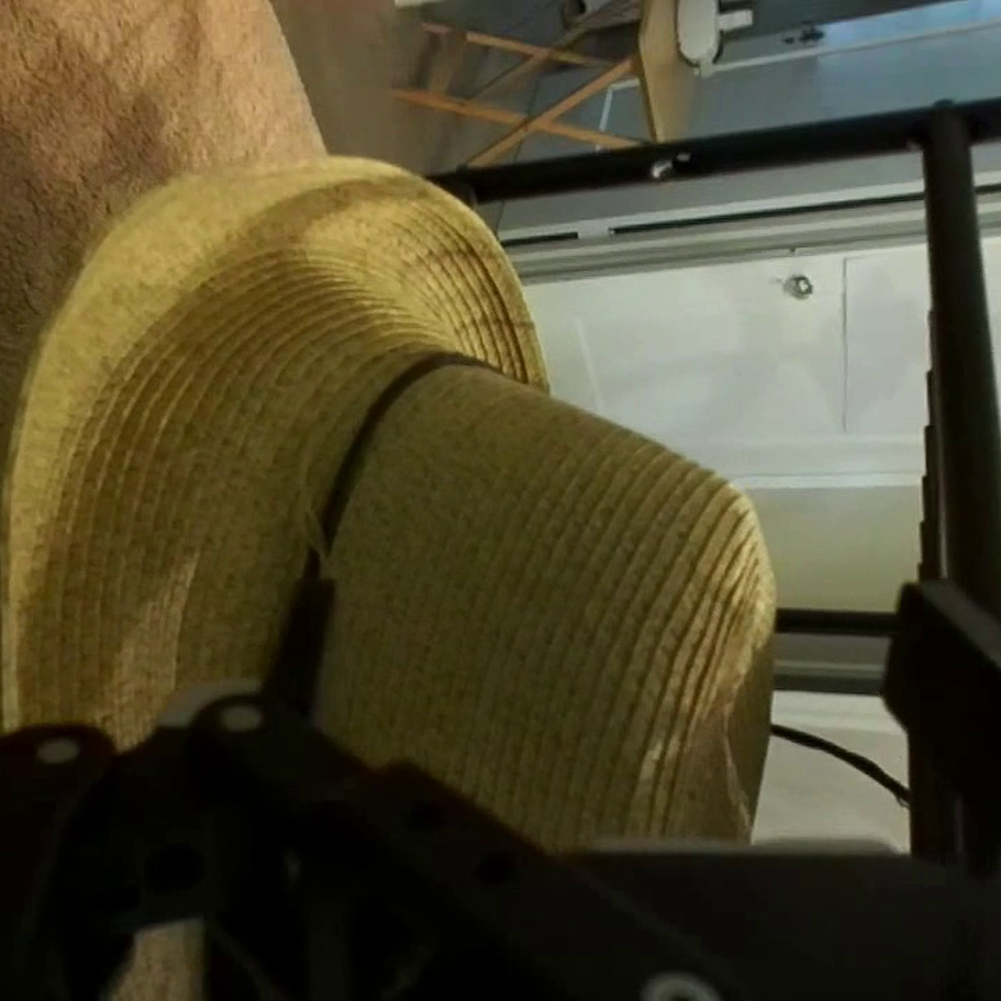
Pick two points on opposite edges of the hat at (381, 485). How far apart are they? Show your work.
Physical size ≈ 16.1 cm
Edge pixels: (21, 406), (769, 572)
Apparent size = √((769 − 21)² + (572 − 406)²) = 766 px
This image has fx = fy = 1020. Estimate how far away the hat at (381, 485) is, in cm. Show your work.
Depth = focal length × physical size ÷ apparent size = 1020 × 16.1 ÷ 766 = 21.4 cm
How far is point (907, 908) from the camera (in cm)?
8.8
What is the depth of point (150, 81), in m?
0.43
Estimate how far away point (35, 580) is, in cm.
19.0
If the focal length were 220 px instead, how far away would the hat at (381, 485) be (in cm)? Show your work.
Depth = focal length × physical size ÷ apparent size = 220 × 16.1 ÷ 766 = 4.6 cm
